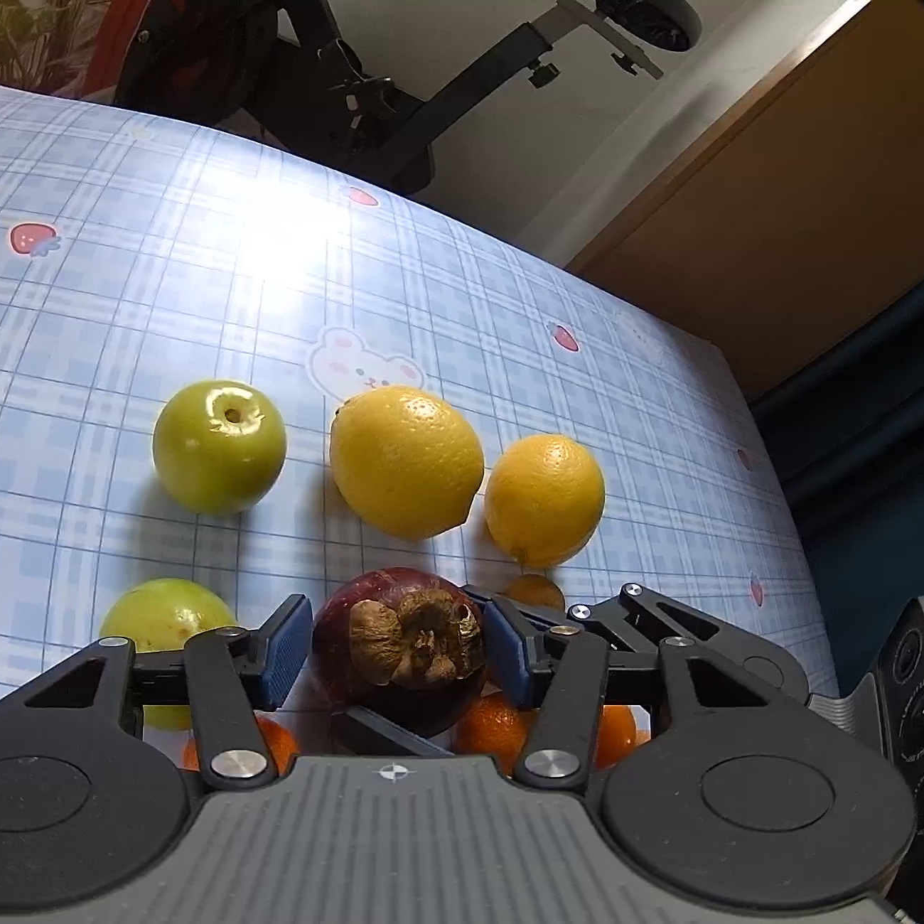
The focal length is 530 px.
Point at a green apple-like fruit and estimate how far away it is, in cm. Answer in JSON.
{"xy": [218, 434], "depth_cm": 15.7}
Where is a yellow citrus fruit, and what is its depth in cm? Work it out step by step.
Position in the image: (407, 460)
Edges: (330, 433), (476, 490)
Apparent size = √((476 - 330)² + (490 - 433)²) = 157 px
Physical size ≈ 5.9 cm
Distance = focal length · physical size / apparent size = 530 · 5.9 / 157 = 19.9 cm
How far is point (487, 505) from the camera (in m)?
0.234
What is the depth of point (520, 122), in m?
0.942
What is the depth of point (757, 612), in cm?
35.8
